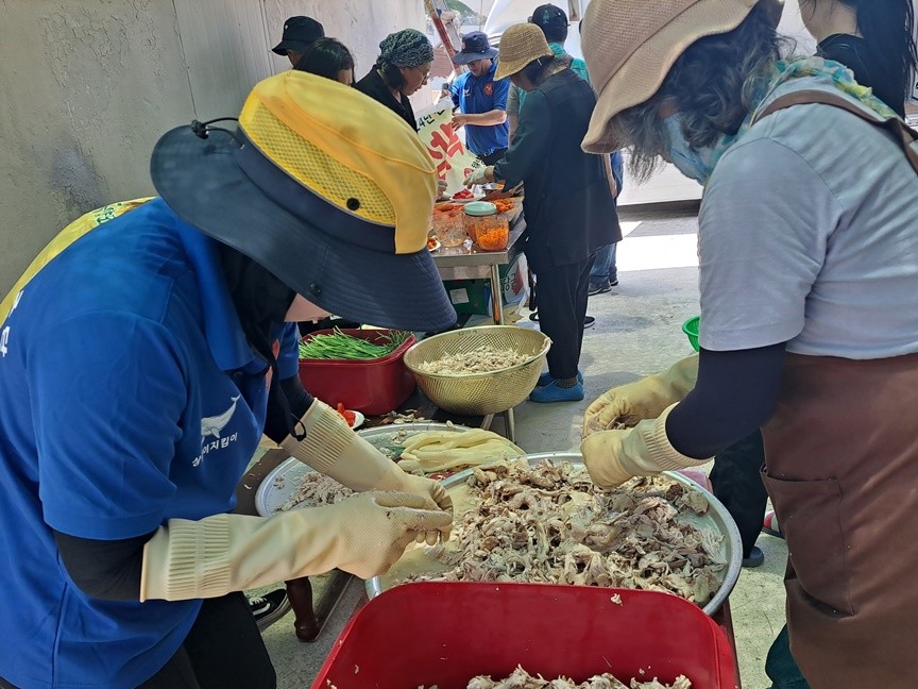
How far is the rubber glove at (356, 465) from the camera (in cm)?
107.0
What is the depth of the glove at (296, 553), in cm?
92.0
